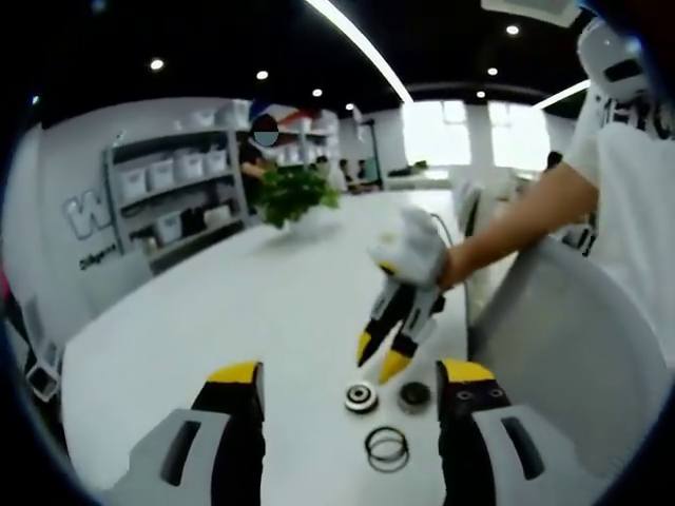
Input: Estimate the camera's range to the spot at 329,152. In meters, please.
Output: 3.935 m or so.
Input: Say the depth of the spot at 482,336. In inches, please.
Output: 11.4 in from the camera.
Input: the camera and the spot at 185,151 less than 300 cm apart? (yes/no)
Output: yes
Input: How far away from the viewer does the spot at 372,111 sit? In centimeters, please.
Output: About 431.1 cm from the camera.
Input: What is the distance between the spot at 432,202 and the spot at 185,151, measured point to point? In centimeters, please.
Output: Just about 261.7 cm.
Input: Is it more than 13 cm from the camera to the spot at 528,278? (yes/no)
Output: yes
